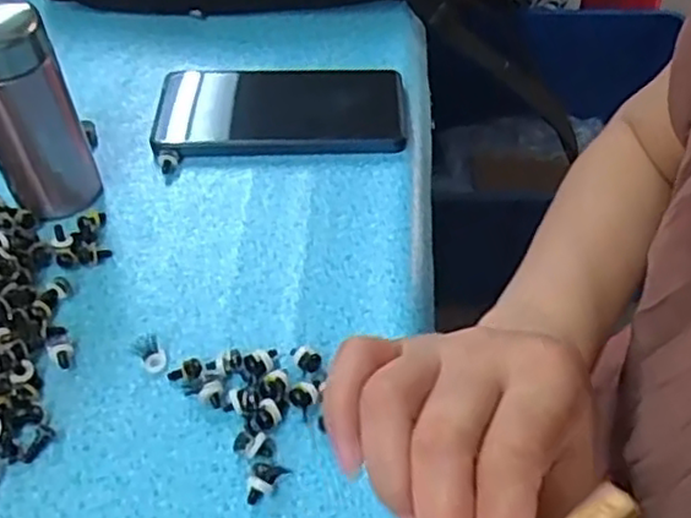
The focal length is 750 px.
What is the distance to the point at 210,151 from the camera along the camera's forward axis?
0.50 m

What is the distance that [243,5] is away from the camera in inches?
23.73

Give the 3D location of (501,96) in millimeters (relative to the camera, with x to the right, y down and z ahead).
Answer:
(341, -355, 1594)

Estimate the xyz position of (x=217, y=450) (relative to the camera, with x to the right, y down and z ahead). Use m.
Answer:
(-0.060, 0.090, 0.377)

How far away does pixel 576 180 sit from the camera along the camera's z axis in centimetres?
41.8

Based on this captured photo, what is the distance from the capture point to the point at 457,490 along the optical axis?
0.734 feet

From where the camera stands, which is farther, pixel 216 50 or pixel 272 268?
pixel 216 50

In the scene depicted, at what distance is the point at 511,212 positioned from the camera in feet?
3.73

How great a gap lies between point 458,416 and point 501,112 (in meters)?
1.47

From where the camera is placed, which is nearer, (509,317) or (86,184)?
(509,317)

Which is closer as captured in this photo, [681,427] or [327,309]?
[681,427]

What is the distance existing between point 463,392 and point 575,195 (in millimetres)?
208

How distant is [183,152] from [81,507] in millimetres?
227

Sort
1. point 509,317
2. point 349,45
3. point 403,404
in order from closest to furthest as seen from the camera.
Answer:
point 403,404
point 509,317
point 349,45

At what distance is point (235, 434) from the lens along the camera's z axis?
0.38 meters

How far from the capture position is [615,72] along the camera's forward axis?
1579mm

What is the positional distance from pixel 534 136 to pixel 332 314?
4.178 ft

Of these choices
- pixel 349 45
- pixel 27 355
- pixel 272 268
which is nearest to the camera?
pixel 27 355

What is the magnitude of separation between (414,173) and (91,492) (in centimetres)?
26.2

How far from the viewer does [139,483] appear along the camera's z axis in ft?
1.21

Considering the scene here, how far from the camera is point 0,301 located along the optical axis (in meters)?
0.41

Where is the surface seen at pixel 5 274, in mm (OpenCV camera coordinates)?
(-179, 7, 422)

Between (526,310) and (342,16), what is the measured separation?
0.35 meters
